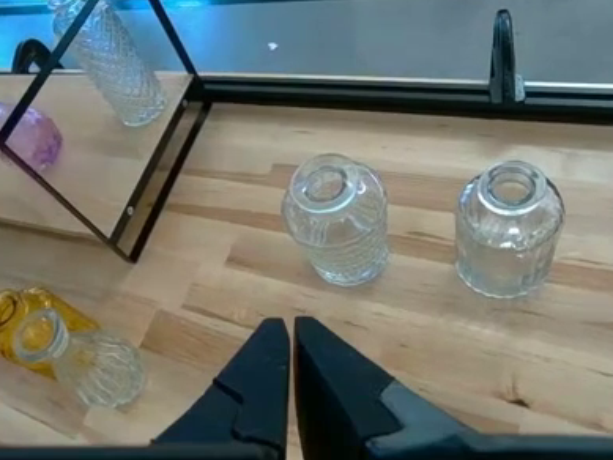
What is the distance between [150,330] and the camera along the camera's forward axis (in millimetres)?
427

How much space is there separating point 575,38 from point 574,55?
0.07 meters

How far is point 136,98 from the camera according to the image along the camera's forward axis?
47.9 centimetres

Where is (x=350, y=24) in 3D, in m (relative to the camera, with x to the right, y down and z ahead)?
(0.150, -0.734, 1.884)

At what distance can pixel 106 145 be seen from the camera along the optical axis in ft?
1.63

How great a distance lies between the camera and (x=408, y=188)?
0.44 m

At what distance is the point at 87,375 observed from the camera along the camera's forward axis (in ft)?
1.17

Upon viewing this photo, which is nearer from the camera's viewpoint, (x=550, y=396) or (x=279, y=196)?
(x=550, y=396)

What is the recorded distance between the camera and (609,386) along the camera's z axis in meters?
0.33

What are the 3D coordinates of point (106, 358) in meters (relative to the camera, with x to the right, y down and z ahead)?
(-0.151, 0.097, 0.365)

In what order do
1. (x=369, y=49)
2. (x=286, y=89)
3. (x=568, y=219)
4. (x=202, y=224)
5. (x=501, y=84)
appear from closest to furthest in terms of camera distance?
1. (x=568, y=219)
2. (x=501, y=84)
3. (x=202, y=224)
4. (x=286, y=89)
5. (x=369, y=49)

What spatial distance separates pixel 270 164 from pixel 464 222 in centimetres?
21.7

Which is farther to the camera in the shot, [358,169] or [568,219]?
[568,219]

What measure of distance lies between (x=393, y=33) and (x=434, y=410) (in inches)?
74.11

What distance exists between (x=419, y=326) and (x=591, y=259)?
0.405 feet

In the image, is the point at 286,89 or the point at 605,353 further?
the point at 286,89

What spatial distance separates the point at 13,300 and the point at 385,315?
27.9 centimetres

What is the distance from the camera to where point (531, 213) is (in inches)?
12.06

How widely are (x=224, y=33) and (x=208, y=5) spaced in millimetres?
240

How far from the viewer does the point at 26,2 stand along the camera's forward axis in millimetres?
2703

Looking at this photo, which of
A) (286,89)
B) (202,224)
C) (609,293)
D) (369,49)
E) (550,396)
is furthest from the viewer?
(369,49)

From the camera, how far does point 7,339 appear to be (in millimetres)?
351

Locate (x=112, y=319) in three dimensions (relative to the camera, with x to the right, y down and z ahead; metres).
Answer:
(-0.176, 0.081, 0.442)
